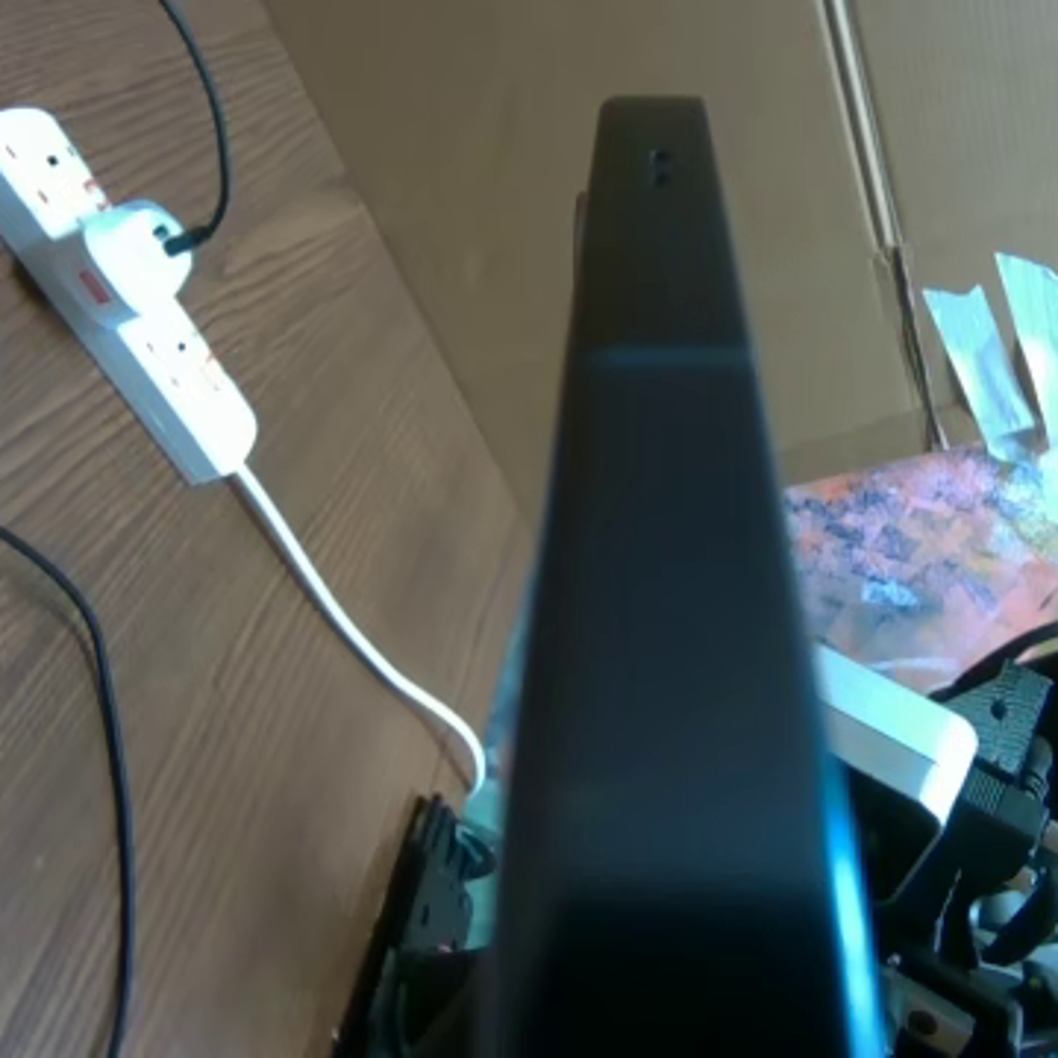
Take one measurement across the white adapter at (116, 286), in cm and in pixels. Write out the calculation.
Real size ≈ 6.2 cm
Edge pixels: (70, 322), (164, 251)
Size in pixels = √((164 - 70)² + (322 - 251)²) = 118 px
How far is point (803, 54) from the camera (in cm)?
77.4
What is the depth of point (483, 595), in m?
0.90
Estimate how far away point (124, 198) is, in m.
0.56
